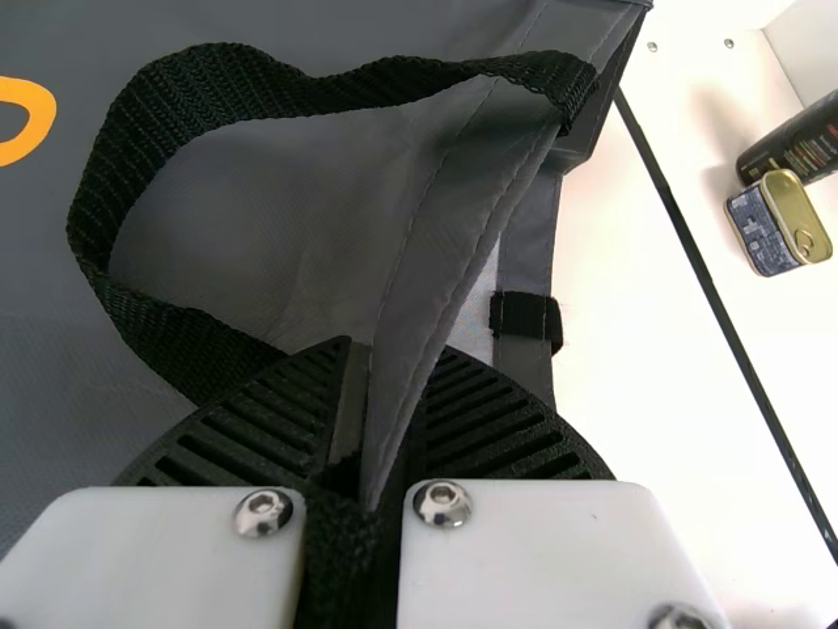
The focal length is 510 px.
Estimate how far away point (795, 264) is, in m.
0.472
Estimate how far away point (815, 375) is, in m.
0.495
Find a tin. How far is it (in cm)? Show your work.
Location: (775, 222)
Edges: (756, 183), (797, 266)
Size in pixels = √((797 − 756)² + (266 − 183)²) = 93 px
Actual size ≈ 8.7 cm
Distance from the camera = focal length × actual size / size in pixels = 510 × 8.7 / 93 = 47.7 cm
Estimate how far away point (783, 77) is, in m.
0.630
